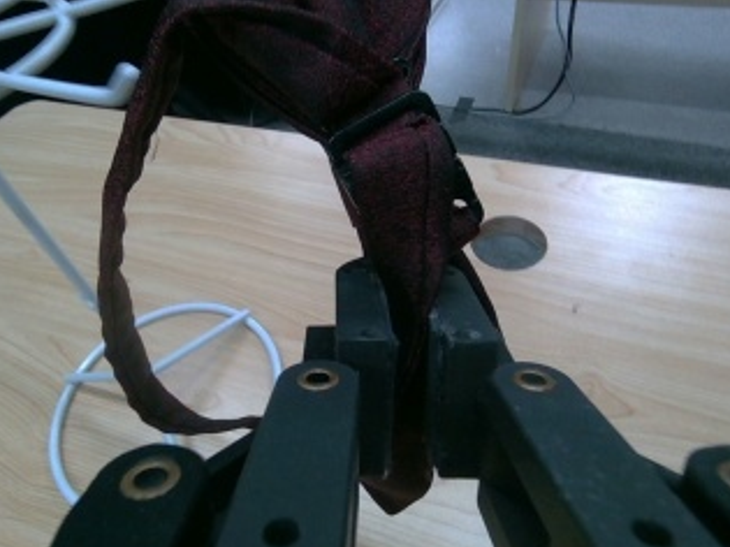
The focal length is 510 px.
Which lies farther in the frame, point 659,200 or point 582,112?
point 582,112

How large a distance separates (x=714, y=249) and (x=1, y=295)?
19.25 inches

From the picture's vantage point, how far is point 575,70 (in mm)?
1608

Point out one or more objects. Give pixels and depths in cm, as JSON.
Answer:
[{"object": "round grey grommet", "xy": [508, 244], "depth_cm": 33.7}, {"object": "black buckle", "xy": [383, 121], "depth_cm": 8.2}]

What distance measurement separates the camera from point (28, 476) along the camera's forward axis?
0.890 feet

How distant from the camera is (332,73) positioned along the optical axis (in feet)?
0.268

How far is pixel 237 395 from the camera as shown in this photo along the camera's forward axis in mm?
287

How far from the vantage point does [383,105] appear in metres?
0.083

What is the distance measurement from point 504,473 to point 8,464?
312mm

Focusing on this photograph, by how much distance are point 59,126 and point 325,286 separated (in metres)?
0.377

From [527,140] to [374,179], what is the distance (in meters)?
1.477

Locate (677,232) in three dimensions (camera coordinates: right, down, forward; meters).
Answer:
(0.200, -0.026, 0.324)

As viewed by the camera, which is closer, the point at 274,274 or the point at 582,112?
the point at 274,274

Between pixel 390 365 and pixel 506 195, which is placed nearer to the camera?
pixel 390 365

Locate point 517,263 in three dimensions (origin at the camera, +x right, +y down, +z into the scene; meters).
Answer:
(0.098, -0.007, 0.325)

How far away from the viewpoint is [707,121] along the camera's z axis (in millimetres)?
1374

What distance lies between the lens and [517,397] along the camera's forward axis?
0.069 meters

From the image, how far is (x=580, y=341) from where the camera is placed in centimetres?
28.4
